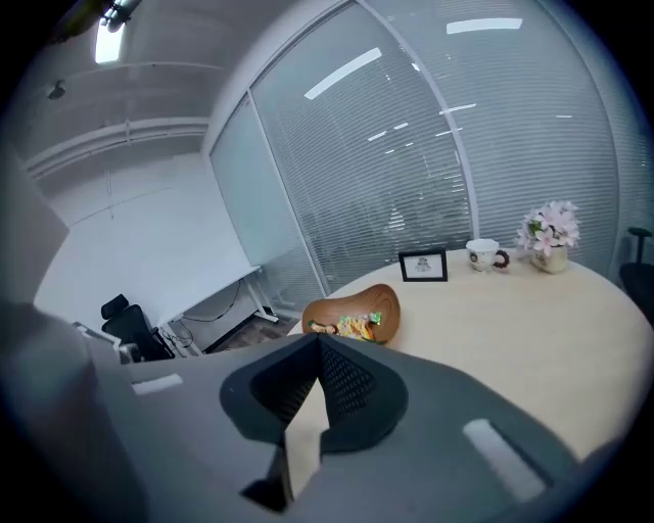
Query: Pixel x=183, y=220 vs pixel x=390, y=209: is the first one nearer the camera? Reply YES or NO.
Result: NO.
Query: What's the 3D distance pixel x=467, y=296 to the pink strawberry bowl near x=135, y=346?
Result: Not in view.
Query: Give a pixel on the bowl, and its distance along the optical axis in centimeters.
Result: x=358, y=312, 41.4 centimeters
